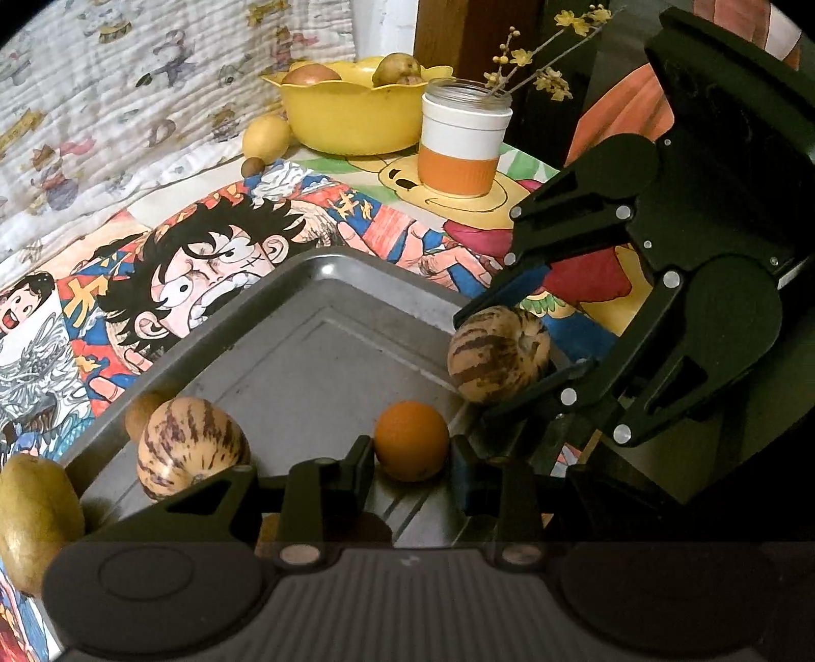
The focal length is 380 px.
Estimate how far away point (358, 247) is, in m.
0.272
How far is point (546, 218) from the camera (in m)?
0.176
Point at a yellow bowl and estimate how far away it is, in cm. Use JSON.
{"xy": [346, 118], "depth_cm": 32.0}
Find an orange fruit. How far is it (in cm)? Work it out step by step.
Position in the image: (411, 437)
Edges: (411, 401), (411, 481)
Apparent size = 481 - 401 = 80 px
Real size ~ 3.5 cm
Depth = focal length * real size / apparent size = 380 * 3.5 / 80 = 16.6 cm
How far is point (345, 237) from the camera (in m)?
0.279
